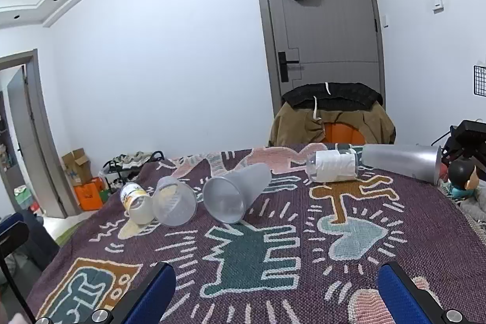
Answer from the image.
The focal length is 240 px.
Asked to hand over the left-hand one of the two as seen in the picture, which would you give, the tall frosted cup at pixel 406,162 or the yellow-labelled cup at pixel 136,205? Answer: the yellow-labelled cup
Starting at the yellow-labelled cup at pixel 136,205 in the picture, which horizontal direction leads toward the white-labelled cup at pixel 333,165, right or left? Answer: right
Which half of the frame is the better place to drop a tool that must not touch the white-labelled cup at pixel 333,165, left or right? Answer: left
